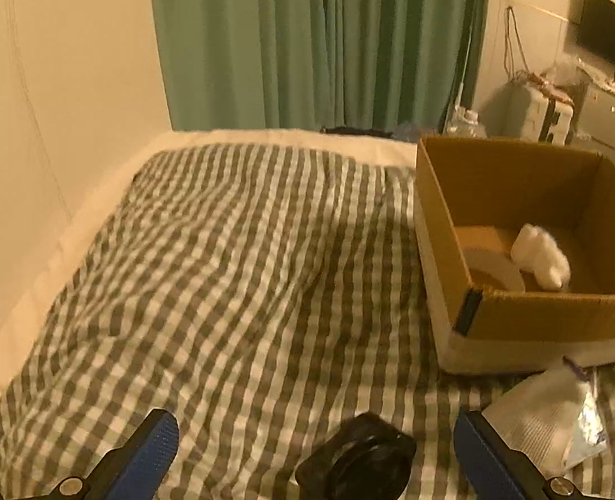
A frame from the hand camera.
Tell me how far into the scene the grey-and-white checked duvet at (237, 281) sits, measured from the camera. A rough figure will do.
11 inches
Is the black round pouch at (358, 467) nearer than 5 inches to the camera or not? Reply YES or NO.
NO
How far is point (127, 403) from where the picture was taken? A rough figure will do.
7 inches
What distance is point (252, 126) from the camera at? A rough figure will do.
46 inches
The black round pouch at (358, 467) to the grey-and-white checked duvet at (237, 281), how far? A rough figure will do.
7 inches
